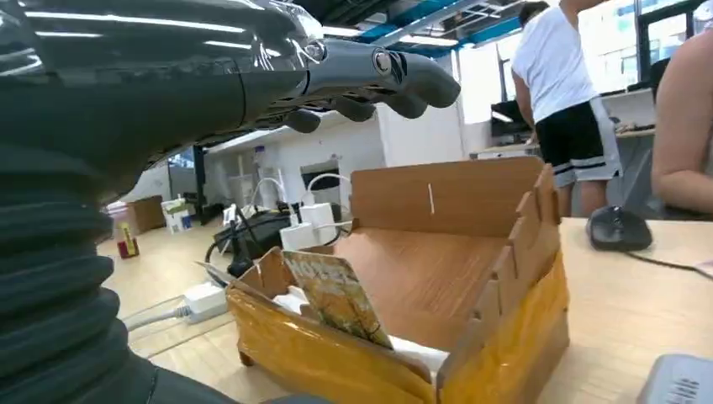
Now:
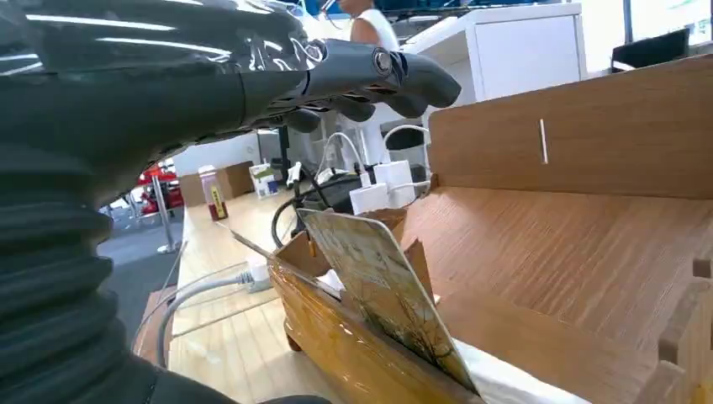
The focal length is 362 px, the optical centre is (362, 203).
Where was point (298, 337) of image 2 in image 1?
[253, 351]
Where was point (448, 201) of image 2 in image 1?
[366, 239]
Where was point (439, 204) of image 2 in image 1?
[359, 241]
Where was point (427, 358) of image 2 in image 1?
[364, 336]
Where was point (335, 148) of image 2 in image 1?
[252, 184]
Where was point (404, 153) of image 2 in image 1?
[323, 194]
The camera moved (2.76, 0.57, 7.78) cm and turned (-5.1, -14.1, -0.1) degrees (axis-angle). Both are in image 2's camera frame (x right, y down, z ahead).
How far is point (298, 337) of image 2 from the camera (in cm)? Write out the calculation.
In image 1: (253, 351)
Lens distortion: small
Without the rotation = (253, 351) rotated by (5.1, 14.1, 0.1) degrees = (347, 309)
Parallax in x = 347 − 298 = 49 px
Pixels from centre = 347 − 362 = -15 px
Depth = (focal length × move right − pixels from centre × move ahead) ÷ parallax = (362 × 2.76 − (-15) × 7.78) ÷ 49 = (999.12 − (-116.7)) ÷ 49 = 1115.82 ÷ 49 = 22.8 cm
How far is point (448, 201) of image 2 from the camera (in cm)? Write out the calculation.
In image 1: (366, 239)
Lens distortion: small
Without the rotation = (366, 239) rotated by (5.1, 14.1, 0.1) degrees = (457, 207)
Parallax in x = 457 − 448 = 9 px, too small to triangulate
Depth by eye ≈ 27.2 cm
